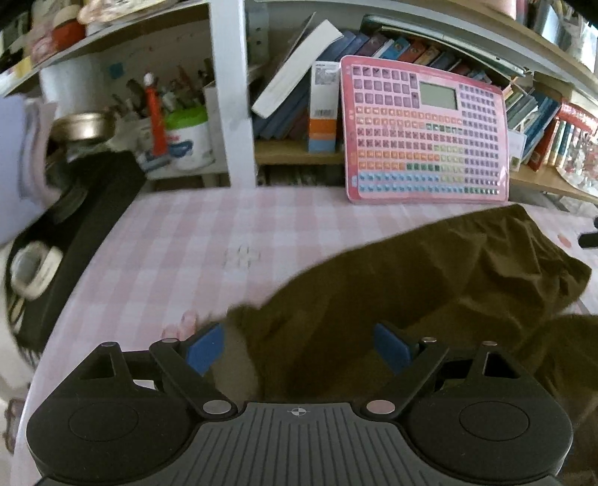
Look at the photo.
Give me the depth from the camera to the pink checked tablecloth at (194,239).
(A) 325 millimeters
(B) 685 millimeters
A
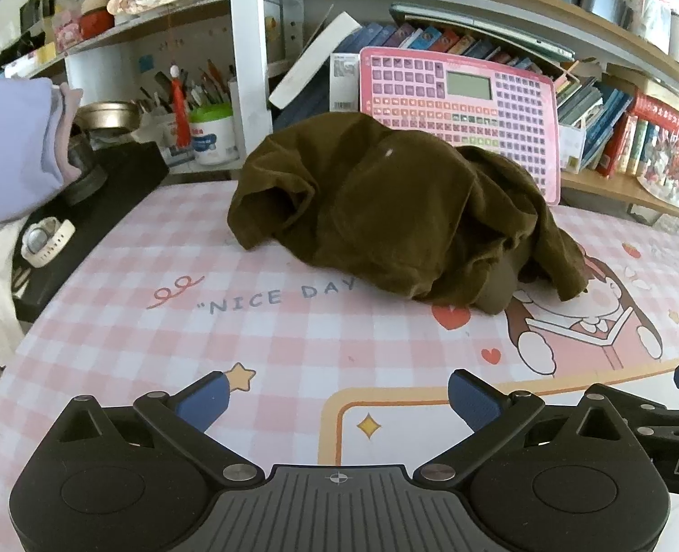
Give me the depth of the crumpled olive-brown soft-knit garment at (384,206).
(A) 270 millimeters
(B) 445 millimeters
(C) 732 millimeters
A
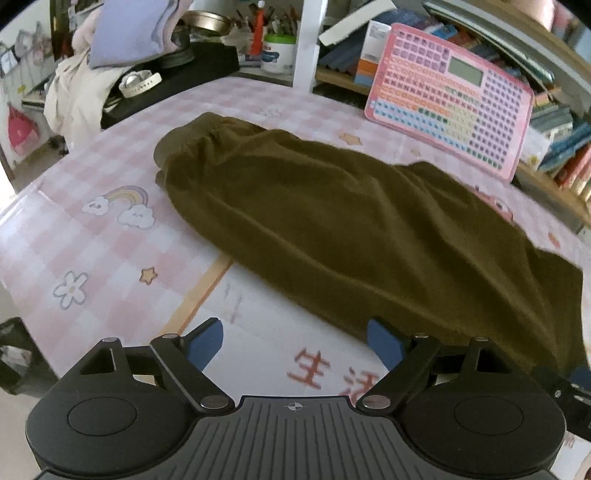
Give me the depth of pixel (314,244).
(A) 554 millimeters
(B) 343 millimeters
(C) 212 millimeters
C
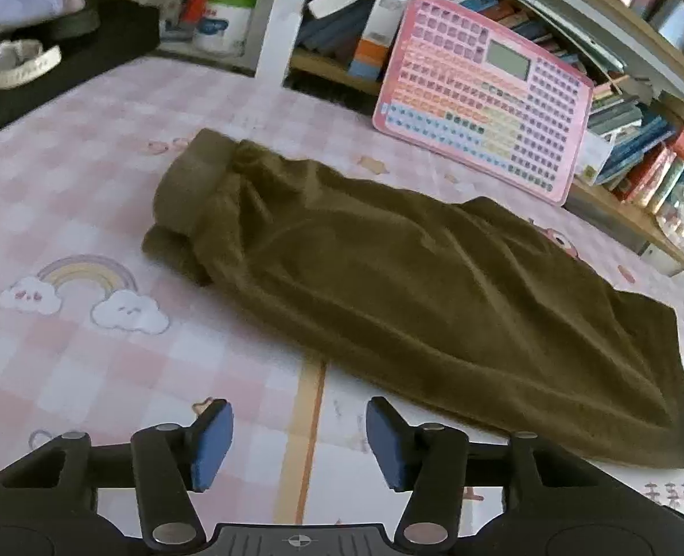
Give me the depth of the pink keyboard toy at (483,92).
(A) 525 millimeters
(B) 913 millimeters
A
